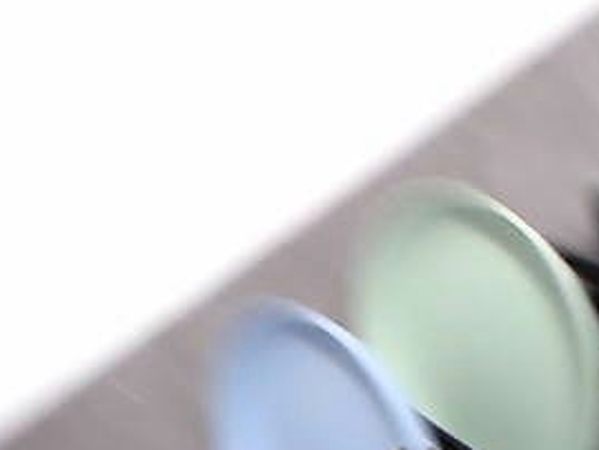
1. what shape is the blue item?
round, with a raised rim
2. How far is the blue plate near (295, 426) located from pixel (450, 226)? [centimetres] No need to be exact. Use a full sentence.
Between the blue plate near (295, 426) and pixel (450, 226), the distance is 15 cm.
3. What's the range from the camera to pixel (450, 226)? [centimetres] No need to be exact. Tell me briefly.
The photo places pixel (450, 226) at a depth of 60 cm.
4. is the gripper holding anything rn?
can't tell, no clear grip visible
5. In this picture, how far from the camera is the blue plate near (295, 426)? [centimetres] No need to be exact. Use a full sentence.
The blue plate near (295, 426) is at a depth of 58 cm.
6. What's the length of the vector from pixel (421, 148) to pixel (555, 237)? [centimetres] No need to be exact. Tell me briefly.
As the crow flies, pixel (421, 148) to pixel (555, 237) is 21 cm.
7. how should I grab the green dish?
pinch it by the rim
